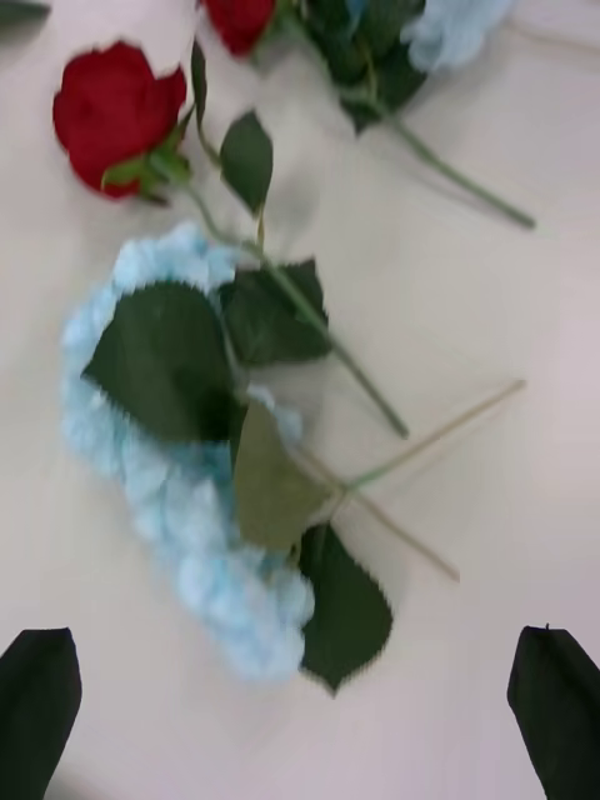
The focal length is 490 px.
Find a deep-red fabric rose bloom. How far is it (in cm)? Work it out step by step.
Location: (100, 109)
Edge pixels: (81, 179), (141, 52)
Span in pixels = sqrt((141 - 81)^2 + (179 - 52)^2) = 140 px
Physical span ≈ 8.2 cm
Depth = focal length * physical span / span in pixels = 490 * 8.2 / 140 = 28.7 cm
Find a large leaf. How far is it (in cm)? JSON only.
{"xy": [349, 620], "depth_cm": 30.5}
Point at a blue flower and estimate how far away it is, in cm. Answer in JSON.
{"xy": [188, 506], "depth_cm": 24.6}
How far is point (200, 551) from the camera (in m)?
0.246
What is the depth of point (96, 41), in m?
0.346
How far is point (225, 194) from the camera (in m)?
0.351
